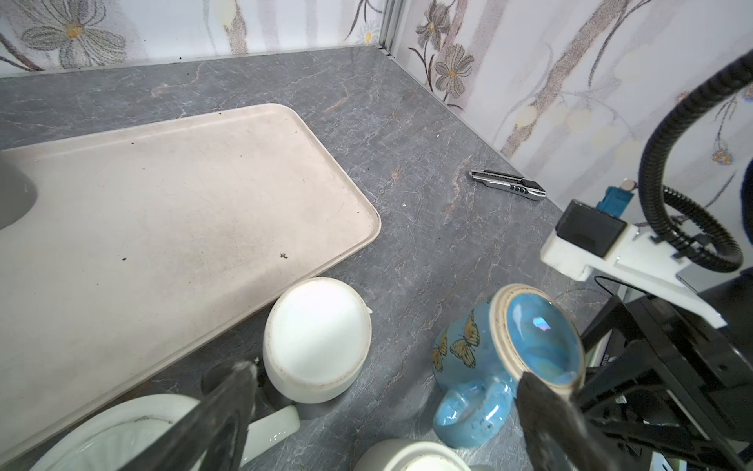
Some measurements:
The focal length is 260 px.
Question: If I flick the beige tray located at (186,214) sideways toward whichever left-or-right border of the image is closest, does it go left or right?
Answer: Left.

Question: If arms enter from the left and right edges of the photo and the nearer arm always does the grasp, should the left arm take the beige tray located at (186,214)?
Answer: Yes.

